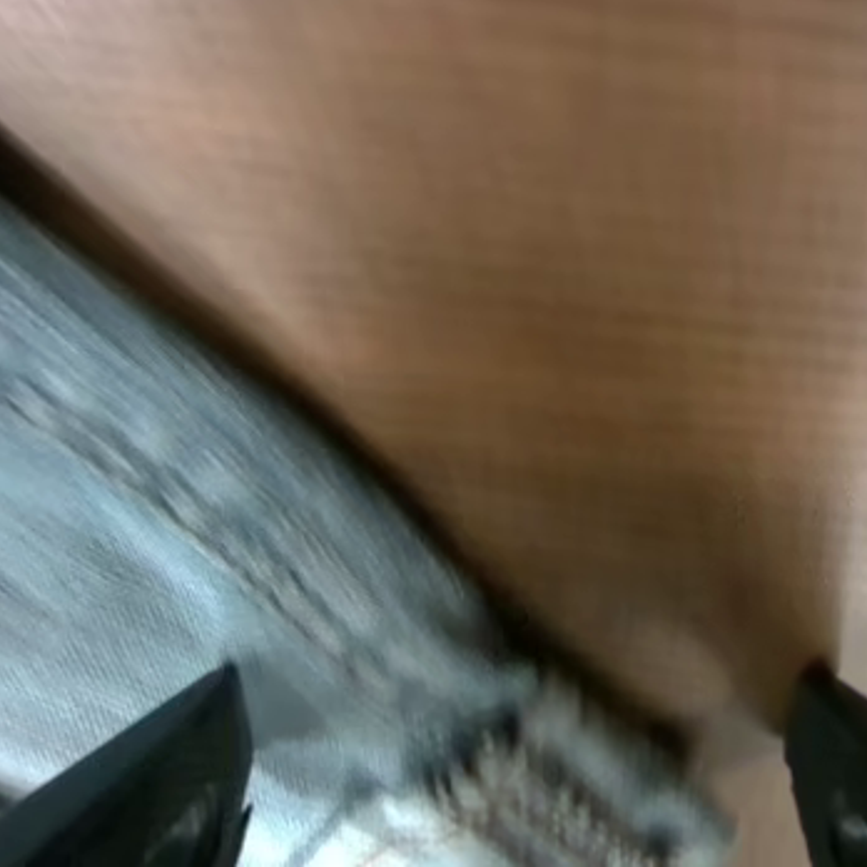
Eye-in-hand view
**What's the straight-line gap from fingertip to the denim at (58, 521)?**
5.7 centimeters

